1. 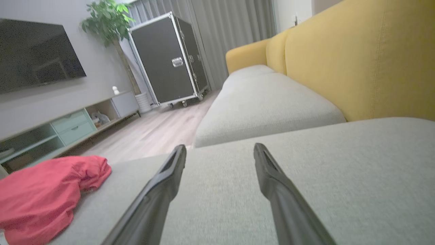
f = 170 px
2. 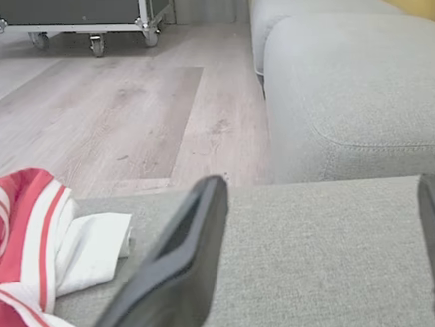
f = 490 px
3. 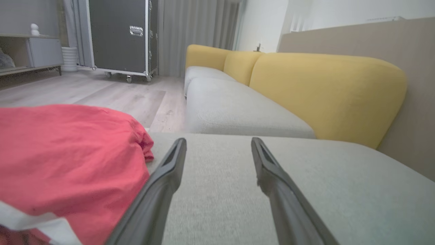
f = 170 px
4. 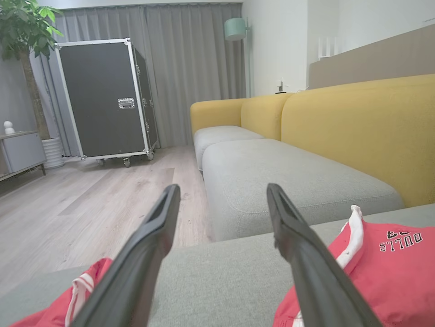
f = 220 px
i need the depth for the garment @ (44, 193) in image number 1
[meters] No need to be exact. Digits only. 0.3
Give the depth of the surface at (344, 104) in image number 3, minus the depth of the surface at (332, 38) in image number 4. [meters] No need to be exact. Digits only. -1.0
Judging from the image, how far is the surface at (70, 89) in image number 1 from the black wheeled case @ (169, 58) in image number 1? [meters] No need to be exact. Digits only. 1.4
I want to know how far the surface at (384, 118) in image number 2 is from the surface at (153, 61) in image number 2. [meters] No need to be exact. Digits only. 1.9
